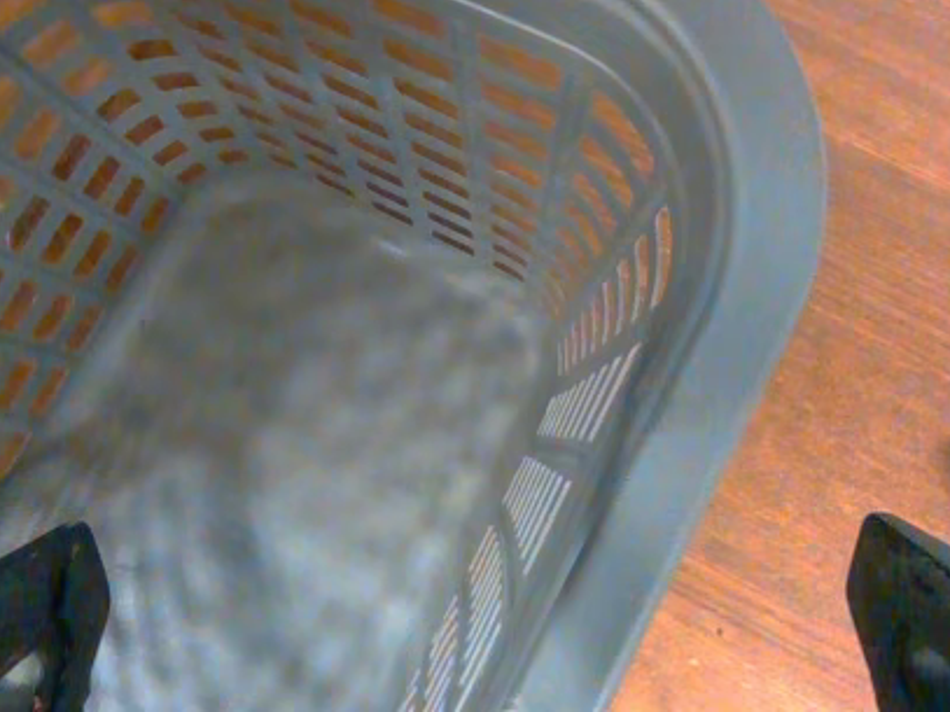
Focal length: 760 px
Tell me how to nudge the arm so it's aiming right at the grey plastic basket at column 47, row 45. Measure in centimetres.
17.3cm left / 2.9cm up
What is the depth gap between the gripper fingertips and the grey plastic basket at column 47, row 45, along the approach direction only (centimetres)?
24.1cm
